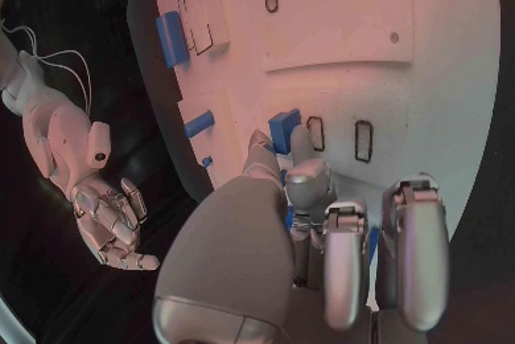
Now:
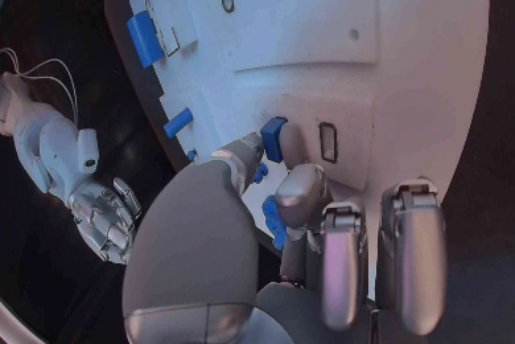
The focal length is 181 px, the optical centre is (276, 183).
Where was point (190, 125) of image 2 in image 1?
[210, 129]
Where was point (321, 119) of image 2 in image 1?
[358, 117]
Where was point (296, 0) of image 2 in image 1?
[342, 4]
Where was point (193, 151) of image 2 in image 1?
[208, 158]
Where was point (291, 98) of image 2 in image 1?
[328, 98]
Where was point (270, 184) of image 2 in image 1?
hidden
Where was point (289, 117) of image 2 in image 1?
[325, 115]
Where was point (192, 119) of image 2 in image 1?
[212, 123]
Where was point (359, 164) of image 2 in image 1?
[392, 163]
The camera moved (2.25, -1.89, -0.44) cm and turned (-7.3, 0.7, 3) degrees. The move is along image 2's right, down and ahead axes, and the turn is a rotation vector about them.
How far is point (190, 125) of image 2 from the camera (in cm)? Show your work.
In image 1: (210, 129)
Lens distortion: too large to triangulate
Depth ≈ 24.5 cm
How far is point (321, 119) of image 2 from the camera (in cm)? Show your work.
In image 1: (358, 117)
Lens distortion: too large to triangulate
Depth ≈ 11.1 cm
